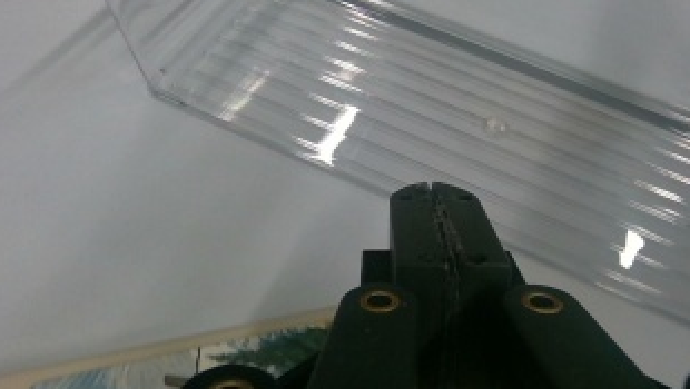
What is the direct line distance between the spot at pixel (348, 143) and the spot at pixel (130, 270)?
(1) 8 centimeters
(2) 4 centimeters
(1)
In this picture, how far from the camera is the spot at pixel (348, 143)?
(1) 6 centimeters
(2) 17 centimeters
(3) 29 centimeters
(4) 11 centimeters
(2)
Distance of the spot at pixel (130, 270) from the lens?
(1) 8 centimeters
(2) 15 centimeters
(2)
